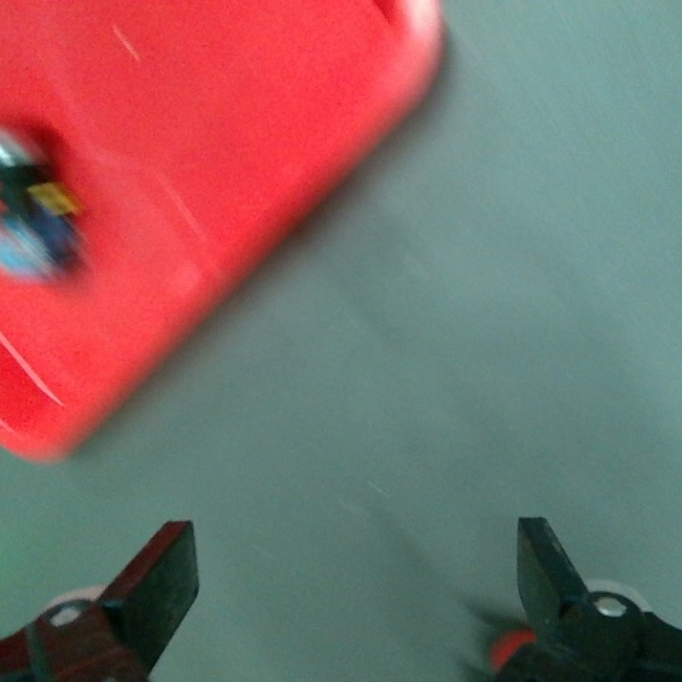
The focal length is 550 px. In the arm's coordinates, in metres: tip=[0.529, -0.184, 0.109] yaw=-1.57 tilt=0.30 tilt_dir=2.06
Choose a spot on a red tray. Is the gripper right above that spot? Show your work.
Red tray: pixel (198, 121)
Spot straight below the gripper: (434, 421)
Offset right in the image ≈ -0.115 m
Offset up in the image ≈ 0.147 m
Image right, in the arm's axes = (cos(yaw), sin(yaw)) = (cos(-1.57), sin(-1.57)) = (0.001, -1.000)
Image up, in the arm's axes = (-sin(yaw), cos(yaw)) = (1.000, 0.001)
Move = offset right * image right + offset up * image up = -0.115 * (0.001, -1.000) + 0.147 * (1.000, 0.001) = (0.147, 0.115) m
New position = tip + move = (0.529, -0.184) + (0.147, 0.115) = (0.676, -0.069) m
Distance to move = sqrt(0.147^2 + 0.115^2) = 0.187 m
Lined up (within 0.02 m)? 0.187 >= 0.02, so no
